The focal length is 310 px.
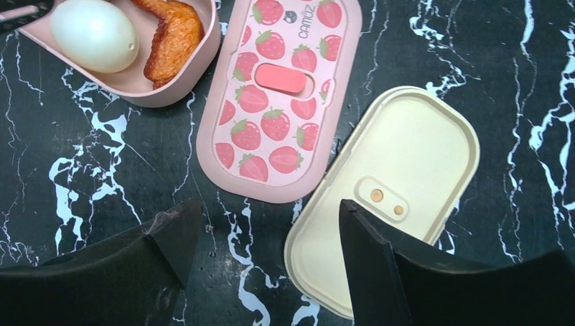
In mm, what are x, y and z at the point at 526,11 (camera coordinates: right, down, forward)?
(206, -130, 271)

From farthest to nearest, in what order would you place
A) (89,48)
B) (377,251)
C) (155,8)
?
(155,8) > (89,48) > (377,251)

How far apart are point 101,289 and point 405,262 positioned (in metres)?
0.069

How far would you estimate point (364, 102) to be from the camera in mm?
257

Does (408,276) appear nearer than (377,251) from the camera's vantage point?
Yes

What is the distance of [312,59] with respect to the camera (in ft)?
0.808

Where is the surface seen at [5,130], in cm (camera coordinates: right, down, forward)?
(-22.0, -2.5, 23.8)

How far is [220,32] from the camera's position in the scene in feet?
0.827

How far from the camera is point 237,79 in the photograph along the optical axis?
0.241m

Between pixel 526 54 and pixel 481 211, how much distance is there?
14.1 centimetres

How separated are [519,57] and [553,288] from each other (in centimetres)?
30.5

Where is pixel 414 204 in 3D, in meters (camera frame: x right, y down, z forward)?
(0.102, 0.033, 0.249)

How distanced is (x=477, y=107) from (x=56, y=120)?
0.343 meters

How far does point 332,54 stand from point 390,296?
0.207 m

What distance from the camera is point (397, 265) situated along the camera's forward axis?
7.5 centimetres

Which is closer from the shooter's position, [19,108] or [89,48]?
[89,48]

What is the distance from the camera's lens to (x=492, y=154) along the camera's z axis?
26.1 centimetres

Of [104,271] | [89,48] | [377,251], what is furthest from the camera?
[89,48]

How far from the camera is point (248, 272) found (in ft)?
0.796

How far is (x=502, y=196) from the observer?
10.21 inches

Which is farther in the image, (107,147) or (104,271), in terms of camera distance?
(107,147)

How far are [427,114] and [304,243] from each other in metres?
0.143

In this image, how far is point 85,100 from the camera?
0.243 m
